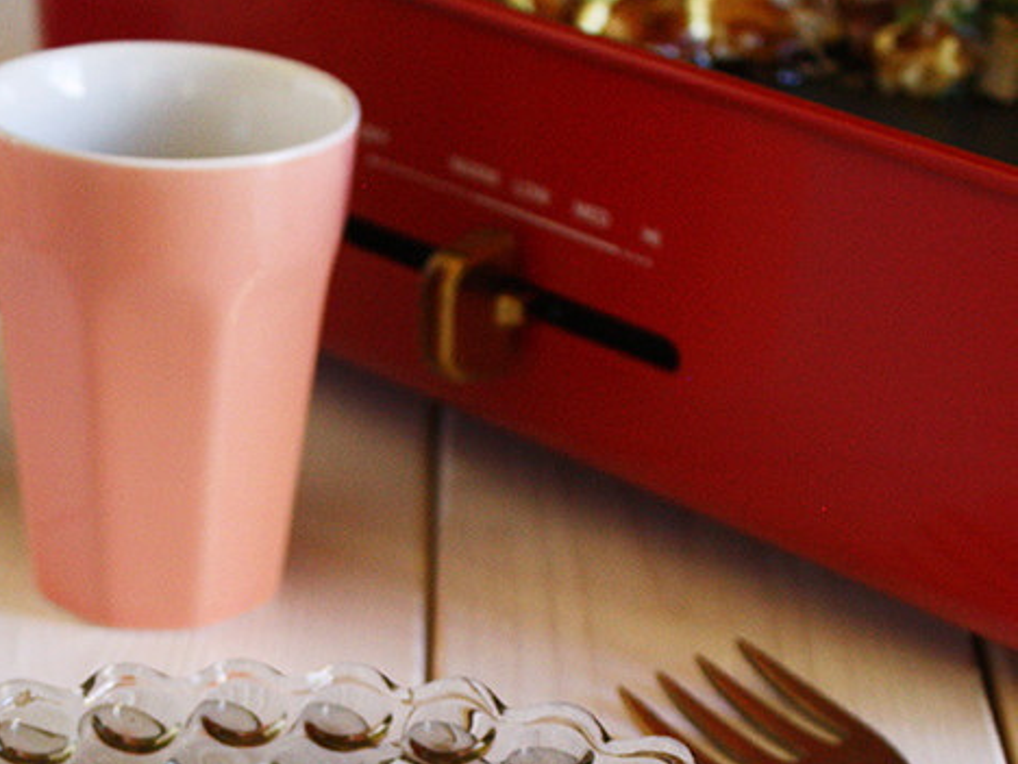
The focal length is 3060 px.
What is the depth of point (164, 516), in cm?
60.5
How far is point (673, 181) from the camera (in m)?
0.591
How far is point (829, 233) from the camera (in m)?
0.575
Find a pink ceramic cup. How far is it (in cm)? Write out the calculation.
Pixel: (159, 312)
Edges: (159, 42), (159, 625)
Size in pixels = 625 - 42 = 583 px
True size ≈ 11.3 cm
Depth = focal length × true size / size in pixels = 3060 × 11.3 / 583 = 59.3 cm
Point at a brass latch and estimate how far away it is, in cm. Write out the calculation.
Pixel: (473, 305)
Edges: (460, 384), (483, 231)
Size in pixels = √((483 - 460)² + (384 - 231)²) = 155 px
True size ≈ 3.1 cm
Depth = focal length × true size / size in pixels = 3060 × 3.1 / 155 = 61.2 cm
